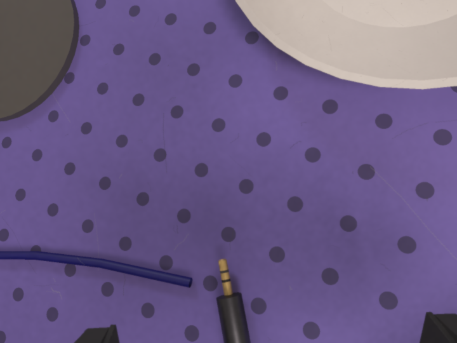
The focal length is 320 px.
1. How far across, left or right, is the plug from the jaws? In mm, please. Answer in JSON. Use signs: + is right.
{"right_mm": -10}
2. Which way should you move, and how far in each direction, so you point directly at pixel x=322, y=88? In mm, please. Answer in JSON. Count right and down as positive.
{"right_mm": 29, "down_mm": -59}
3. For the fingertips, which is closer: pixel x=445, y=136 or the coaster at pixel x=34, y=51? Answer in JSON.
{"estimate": "pixel x=445, y=136"}
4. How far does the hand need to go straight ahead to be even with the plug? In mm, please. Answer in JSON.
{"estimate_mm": 28}
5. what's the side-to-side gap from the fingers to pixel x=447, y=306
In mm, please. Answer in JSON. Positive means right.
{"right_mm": 66}
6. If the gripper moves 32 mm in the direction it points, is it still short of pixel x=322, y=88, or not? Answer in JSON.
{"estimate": true}
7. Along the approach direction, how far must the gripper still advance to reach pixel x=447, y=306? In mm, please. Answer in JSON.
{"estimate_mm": 21}
